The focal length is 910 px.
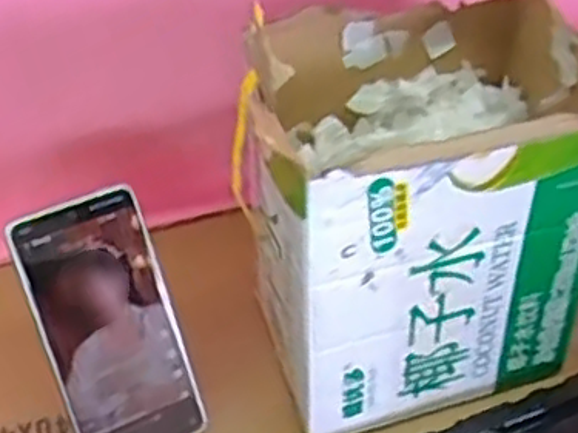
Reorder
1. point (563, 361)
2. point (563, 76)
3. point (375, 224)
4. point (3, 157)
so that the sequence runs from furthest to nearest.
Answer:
point (3, 157) → point (563, 361) → point (563, 76) → point (375, 224)

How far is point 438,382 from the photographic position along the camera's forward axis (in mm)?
566

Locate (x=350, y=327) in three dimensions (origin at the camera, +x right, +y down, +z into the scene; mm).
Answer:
(34, 61, 502)

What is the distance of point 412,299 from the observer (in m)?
0.51

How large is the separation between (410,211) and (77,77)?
0.43 meters

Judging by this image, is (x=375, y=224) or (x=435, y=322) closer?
(x=375, y=224)

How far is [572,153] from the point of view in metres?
0.47

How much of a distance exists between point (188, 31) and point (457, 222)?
0.37m

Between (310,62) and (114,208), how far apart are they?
146mm

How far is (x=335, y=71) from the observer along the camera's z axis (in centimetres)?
55.8

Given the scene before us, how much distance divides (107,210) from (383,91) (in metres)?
0.19

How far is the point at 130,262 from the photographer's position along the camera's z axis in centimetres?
54.0

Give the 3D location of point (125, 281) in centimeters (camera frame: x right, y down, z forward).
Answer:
(-9.7, 3.8, 53.8)

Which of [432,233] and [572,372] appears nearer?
[432,233]

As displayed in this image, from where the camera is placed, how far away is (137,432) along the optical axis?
555 mm

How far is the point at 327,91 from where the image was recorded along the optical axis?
0.56 metres

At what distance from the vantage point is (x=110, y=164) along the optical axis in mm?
793

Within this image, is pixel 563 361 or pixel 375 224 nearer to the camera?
pixel 375 224

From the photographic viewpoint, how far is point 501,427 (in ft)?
1.84

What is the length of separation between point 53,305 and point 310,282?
0.16 m

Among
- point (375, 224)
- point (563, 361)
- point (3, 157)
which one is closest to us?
point (375, 224)

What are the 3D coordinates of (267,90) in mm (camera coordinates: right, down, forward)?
(-11, -64, 464)

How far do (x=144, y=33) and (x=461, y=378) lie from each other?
1.344 ft
